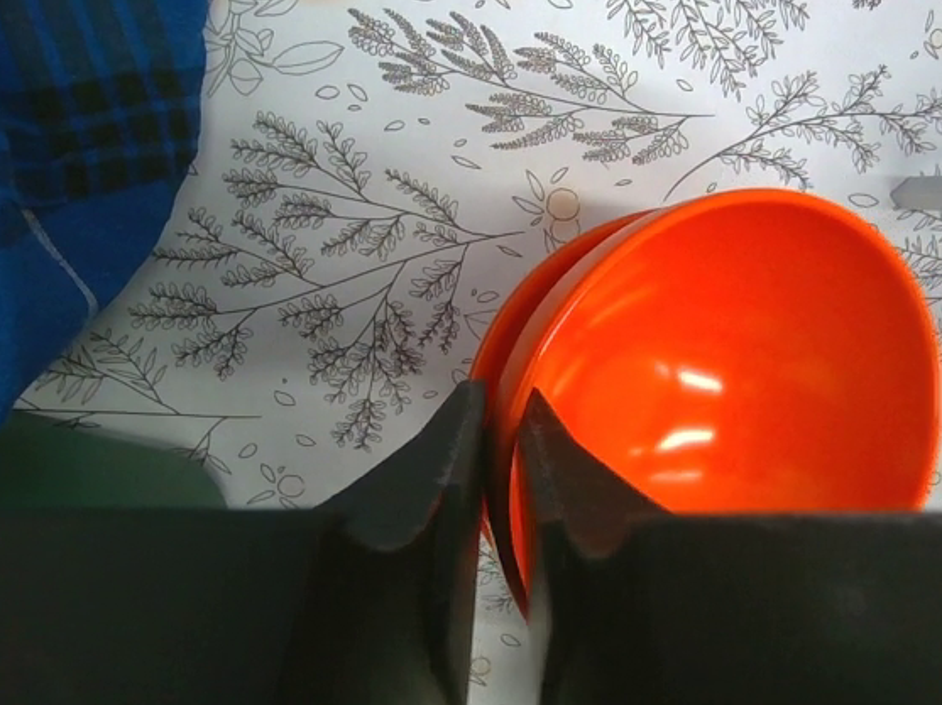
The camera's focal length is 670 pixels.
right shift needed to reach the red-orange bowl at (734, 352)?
Yes.

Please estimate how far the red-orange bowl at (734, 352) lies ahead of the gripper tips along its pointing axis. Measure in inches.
1.1

